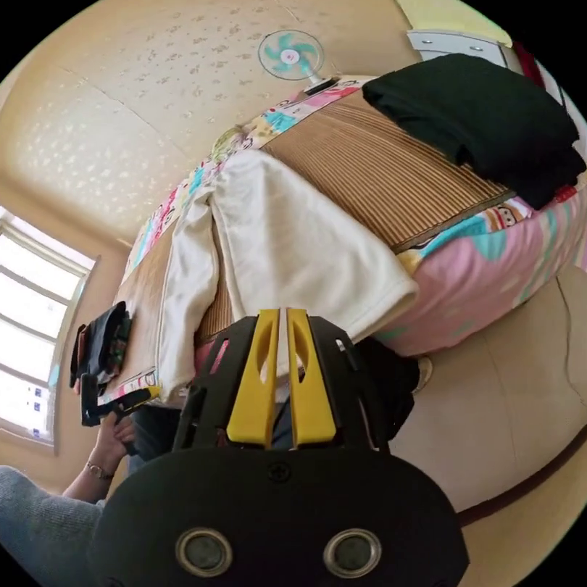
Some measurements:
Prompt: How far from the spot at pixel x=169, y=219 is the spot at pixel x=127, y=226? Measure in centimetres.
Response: 105.8 centimeters

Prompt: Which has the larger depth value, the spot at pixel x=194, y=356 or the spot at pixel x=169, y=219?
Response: the spot at pixel x=169, y=219

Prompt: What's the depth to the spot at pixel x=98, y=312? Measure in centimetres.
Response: 126.8 centimeters

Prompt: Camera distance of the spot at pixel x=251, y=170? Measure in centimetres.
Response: 58.3 centimeters

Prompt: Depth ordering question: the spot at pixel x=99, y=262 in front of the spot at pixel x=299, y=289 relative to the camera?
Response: no

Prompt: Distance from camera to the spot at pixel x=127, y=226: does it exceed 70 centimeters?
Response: yes

